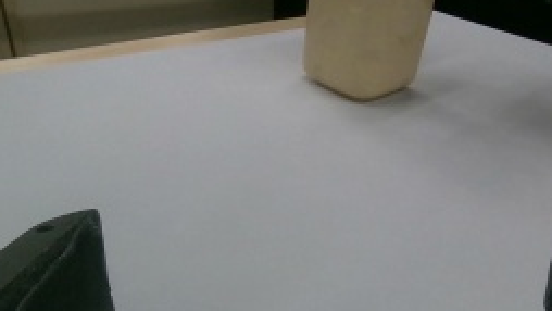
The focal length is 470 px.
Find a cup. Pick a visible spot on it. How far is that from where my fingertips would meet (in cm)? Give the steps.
Where the fingertips would meet: at (320, 227), depth ≈ 11.4 cm
Cup: at (374, 16), depth ≈ 34.5 cm
Forward = object depth - fingertip depth = 34.5 - 11.4 = 23.1 cm
Right of the fingertips ≈ 5.9 cm
Down from the fingertips ≈ -13.9 cm
Straight-line distance = √(forward² + right² + down²) = √(23.1² + 5.9² + (-13.9)²) = 27.6 cm
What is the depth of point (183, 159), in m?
0.294
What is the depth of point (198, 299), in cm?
20.1
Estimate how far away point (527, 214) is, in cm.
27.6
